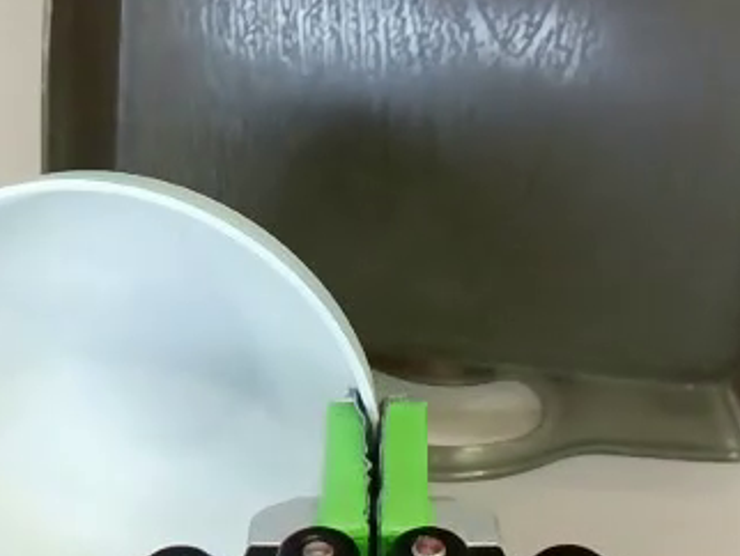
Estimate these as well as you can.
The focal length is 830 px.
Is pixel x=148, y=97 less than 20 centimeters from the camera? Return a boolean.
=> False
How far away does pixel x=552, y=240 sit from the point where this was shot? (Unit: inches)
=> 11.2
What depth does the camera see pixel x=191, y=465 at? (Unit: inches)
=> 7.1
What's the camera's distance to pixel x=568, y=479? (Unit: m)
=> 0.319
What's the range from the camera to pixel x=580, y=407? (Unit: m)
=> 0.296
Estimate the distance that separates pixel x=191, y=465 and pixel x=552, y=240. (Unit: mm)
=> 158
